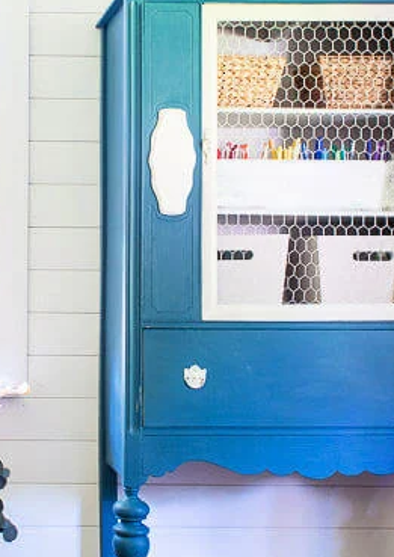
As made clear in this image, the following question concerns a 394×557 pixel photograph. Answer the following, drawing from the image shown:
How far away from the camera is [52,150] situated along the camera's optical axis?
397 cm

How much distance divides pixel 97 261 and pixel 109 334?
0.22 m

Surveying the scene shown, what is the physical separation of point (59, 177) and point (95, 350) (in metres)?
0.51

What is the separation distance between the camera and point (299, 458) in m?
3.51

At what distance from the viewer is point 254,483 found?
4.05m

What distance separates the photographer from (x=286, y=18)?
3.49 m

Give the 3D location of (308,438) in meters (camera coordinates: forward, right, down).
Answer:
(3.52, 0.28, 0.40)

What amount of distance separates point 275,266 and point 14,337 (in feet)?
2.87

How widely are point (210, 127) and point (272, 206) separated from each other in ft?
0.82

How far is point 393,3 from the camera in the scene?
351 cm

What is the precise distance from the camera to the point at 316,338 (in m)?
3.50

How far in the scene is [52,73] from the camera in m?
3.97

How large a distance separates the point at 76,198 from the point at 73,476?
2.59 feet

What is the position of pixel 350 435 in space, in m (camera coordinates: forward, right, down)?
(3.53, 0.38, 0.39)

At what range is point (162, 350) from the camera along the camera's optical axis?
3467mm

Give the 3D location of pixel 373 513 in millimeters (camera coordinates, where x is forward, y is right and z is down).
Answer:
(4095, 507, 676)

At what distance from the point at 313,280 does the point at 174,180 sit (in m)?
0.43

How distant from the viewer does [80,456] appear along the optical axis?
4000mm
